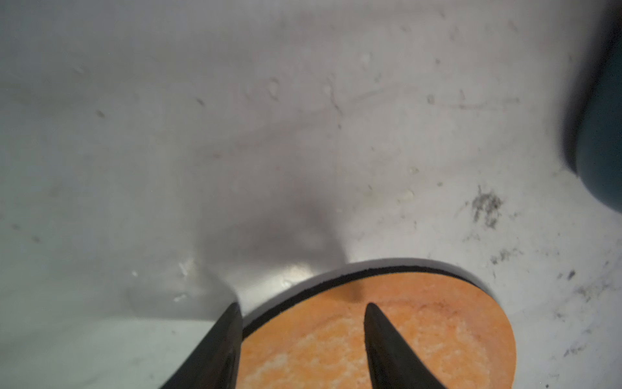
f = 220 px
So how far is the bare desk located at (303,134) from point (174,105)?
a: 2.5 in b: 1.6 in
b
Is the bare desk located at (303,134) located more distant from the camera compared to the orange coaster located at (438,337)?
a: Yes b: No
b
Say the depth of point (353,322).
a: 6.9 in b: 4.0 in c: 11.7 in d: 19.8 in
b
Please determine whether point (323,245) is closer to the camera than point (174,105).
a: Yes b: No
b
What's the distance from my viewpoint to point (203,363)?
a: 1.4 in b: 4.0 in c: 0.9 in d: 2.4 in
d
3.4 in — is point (337,368) closer than that to the camera?
a: Yes b: No
b
